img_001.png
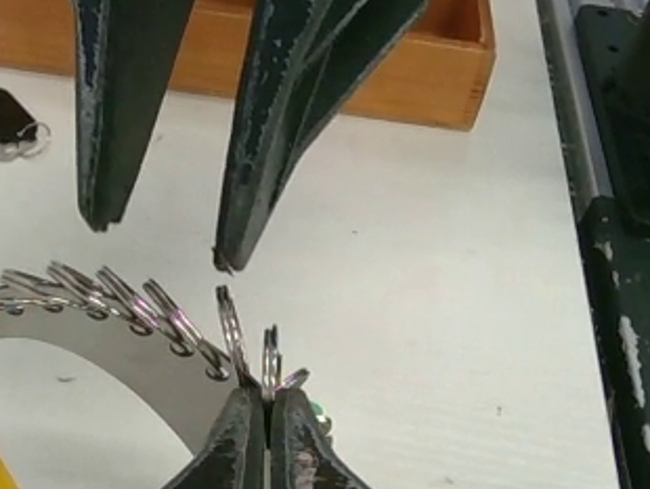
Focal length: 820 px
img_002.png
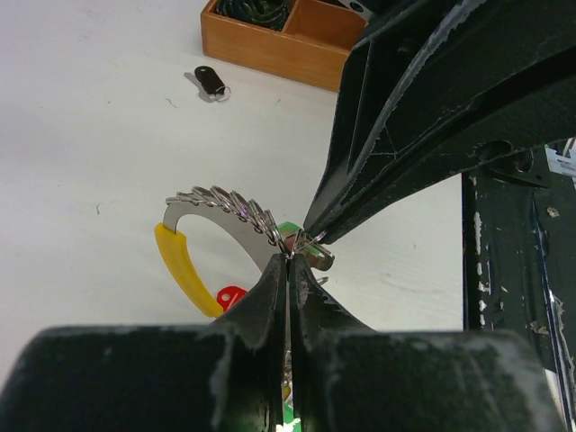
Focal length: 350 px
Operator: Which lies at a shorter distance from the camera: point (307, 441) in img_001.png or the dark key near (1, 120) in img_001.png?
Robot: point (307, 441) in img_001.png
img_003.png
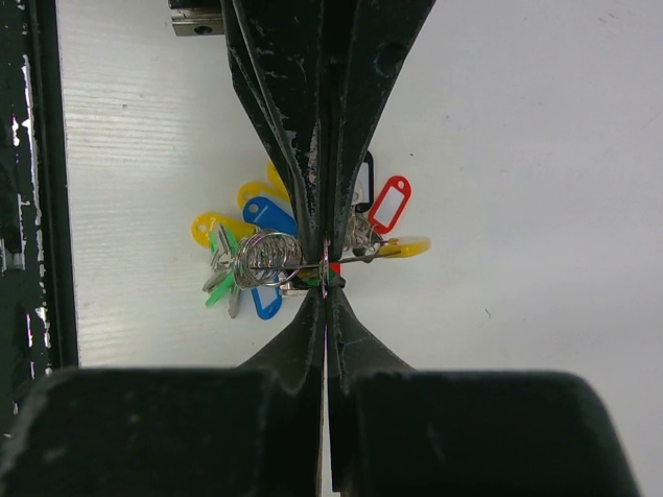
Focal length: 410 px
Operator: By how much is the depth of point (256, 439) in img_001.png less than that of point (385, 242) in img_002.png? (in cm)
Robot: 18.7
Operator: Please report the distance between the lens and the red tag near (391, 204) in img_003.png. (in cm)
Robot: 31.1
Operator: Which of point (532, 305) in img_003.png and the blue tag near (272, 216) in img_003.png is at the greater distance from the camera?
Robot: point (532, 305) in img_003.png
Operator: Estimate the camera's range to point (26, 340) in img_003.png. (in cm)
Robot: 23.4
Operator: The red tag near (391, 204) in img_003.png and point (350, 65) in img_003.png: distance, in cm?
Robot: 21.6
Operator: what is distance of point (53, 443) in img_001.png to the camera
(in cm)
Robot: 28.1
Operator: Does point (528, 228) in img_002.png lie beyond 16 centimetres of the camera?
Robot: yes
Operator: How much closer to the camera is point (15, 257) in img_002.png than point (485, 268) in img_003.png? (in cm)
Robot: 9.3
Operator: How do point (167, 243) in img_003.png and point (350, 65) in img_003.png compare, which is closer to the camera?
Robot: point (350, 65) in img_003.png
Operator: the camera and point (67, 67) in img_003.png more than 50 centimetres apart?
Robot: no
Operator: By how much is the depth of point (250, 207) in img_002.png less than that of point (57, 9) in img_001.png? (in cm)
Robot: 24.6
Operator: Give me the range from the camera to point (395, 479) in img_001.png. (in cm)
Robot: 29.1
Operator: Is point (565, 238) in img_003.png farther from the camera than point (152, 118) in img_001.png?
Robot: yes
